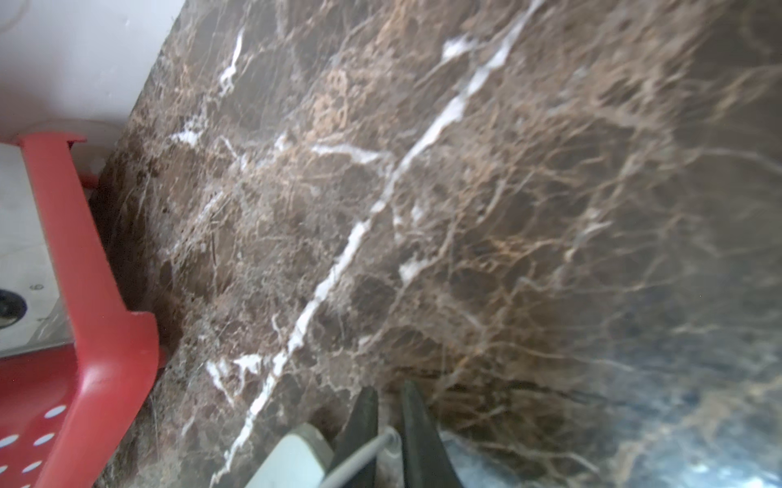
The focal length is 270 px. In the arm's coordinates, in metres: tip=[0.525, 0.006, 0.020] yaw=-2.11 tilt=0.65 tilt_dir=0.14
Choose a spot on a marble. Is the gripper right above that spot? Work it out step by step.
Marble: pixel (462, 195)
Where the gripper would land: (398, 390)
Error right in the picture ≈ 0.024 m
Error up in the picture ≈ 0.065 m
Picture right, in the arm's axes = (cos(yaw), sin(yaw)) = (cos(-2.11), sin(-2.11)) = (-0.513, -0.858)
Picture up, in the arm's axes = (-sin(yaw), cos(yaw)) = (0.858, -0.513)
Move = error right * picture right + error up * picture up = 0.024 * (-0.513, -0.858) + 0.065 * (0.858, -0.513) = (0.043, -0.054) m
Goal = tip + move = (0.525, 0.006) + (0.043, -0.054) = (0.568, -0.048) m
Length of the move = sqrt(0.043^2 + (-0.054)^2) = 0.069 m
Lined up (within 0.02 m)? 0.069 >= 0.02, so no
